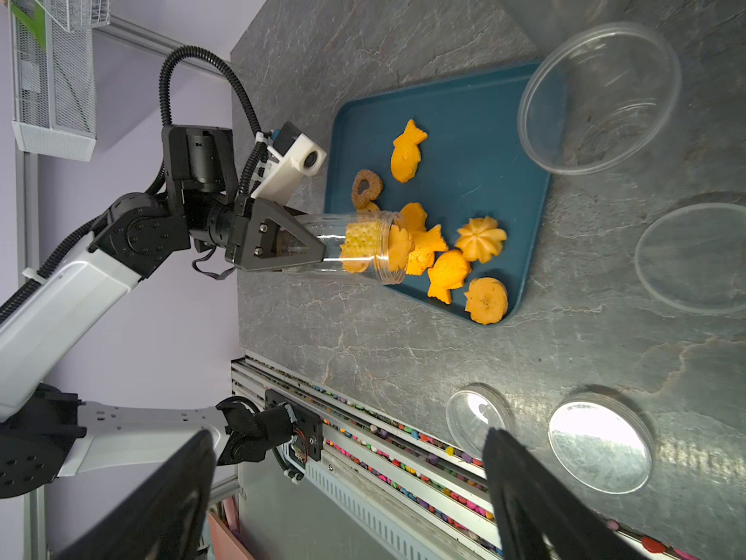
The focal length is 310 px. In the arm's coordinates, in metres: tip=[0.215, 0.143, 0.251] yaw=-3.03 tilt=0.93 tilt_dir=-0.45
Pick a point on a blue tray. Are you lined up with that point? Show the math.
Blue tray: at (478, 178)
Where the gripper would land if it went straight down: (576, 333)
Offset right in the picture ~ -0.084 m
Offset up in the picture ~ 0.133 m
Picture right, in the arm's axes = (cos(yaw), sin(yaw)) = (cos(-3.03), sin(-3.03)) = (-0.994, -0.111)
Picture up, in the arm's axes = (-sin(yaw), cos(yaw)) = (0.111, -0.994)
Move = offset right * picture right + offset up * picture up = -0.084 * (-0.994, -0.111) + 0.133 * (0.111, -0.994) = (0.098, -0.123) m
Target = tip + move = (0.215, 0.143) + (0.098, -0.123) = (0.313, 0.020) m
Length of the move = sqrt(0.098**2 + (-0.123)**2) = 0.157 m
Lined up (within 0.02 m)? 0.157 >= 0.02, so no
